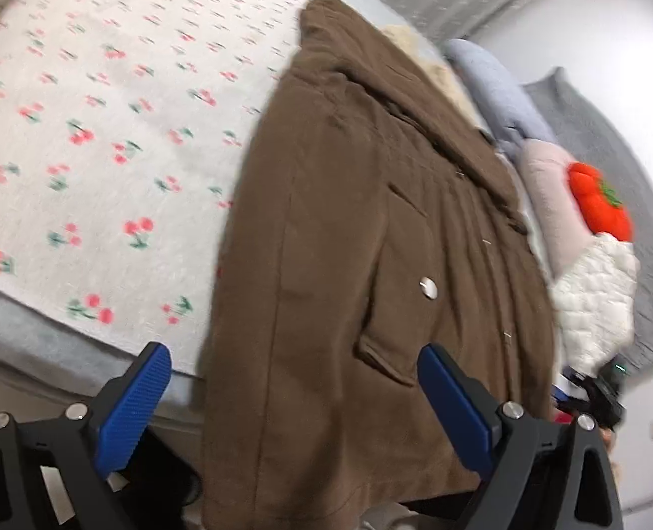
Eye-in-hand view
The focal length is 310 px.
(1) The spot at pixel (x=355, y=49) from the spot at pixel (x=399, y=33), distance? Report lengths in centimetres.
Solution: 20.6 centimetres
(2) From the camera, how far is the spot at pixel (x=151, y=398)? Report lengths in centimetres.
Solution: 7.9 centimetres
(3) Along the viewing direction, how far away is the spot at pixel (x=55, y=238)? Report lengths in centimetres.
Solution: 9.0 centimetres
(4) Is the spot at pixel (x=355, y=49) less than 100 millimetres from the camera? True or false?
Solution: false
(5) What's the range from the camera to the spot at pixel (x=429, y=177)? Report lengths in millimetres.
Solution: 295 millimetres
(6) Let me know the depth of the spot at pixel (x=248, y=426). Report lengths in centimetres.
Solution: 10.6 centimetres
